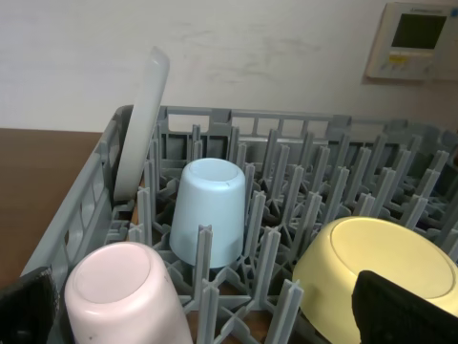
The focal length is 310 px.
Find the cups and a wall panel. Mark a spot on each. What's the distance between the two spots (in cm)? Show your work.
Cups: at (125, 294), depth ≈ 16.8 cm
Wall panel: at (421, 38), depth ≈ 55.8 cm
Difference in the image plane ≈ 53.6 cm
Depth difference = 55.8 - 16.8 = 39.0 cm
Distance = sqrt(difference in the image plane^2 + depth difference^2) = sqrt(53.6^2 + 39.0^2) = 66.3 cm
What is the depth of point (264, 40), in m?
0.559
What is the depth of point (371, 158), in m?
0.474
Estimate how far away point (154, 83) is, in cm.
28.7
